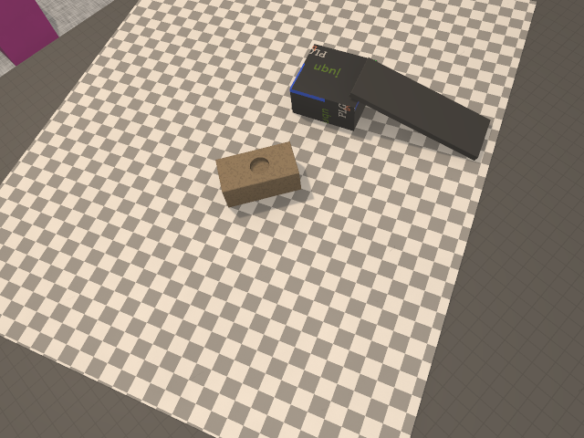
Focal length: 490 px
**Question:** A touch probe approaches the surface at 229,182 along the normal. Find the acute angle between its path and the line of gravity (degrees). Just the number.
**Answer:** 0

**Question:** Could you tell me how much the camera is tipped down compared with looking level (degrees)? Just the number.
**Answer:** 63

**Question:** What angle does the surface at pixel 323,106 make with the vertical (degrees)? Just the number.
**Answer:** 0

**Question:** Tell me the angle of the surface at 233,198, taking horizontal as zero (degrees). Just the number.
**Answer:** 90

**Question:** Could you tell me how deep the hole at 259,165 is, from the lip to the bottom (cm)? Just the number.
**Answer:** 0.5

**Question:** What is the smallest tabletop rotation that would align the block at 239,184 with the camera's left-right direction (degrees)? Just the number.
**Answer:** 14

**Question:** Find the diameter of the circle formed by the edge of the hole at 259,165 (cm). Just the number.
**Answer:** 1.6

